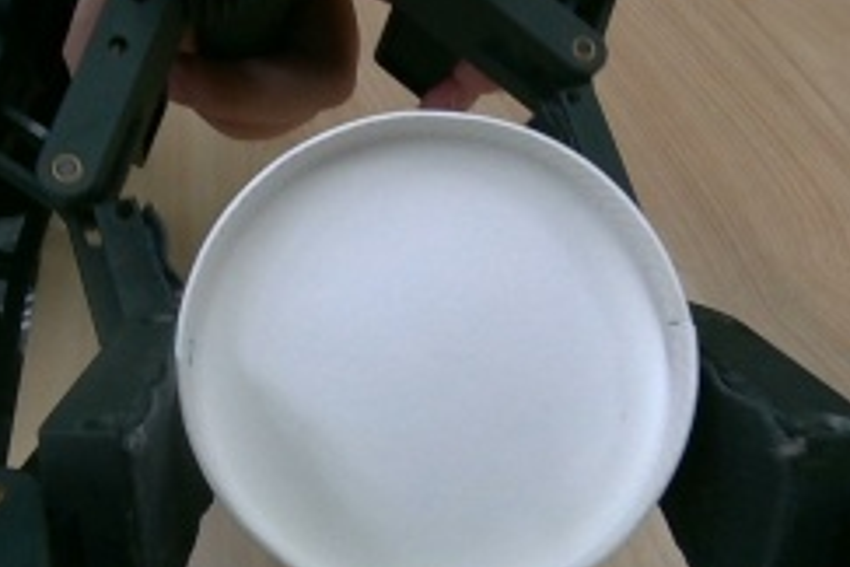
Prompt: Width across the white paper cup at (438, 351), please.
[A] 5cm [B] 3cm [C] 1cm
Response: A

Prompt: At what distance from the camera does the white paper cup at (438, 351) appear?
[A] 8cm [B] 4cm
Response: A

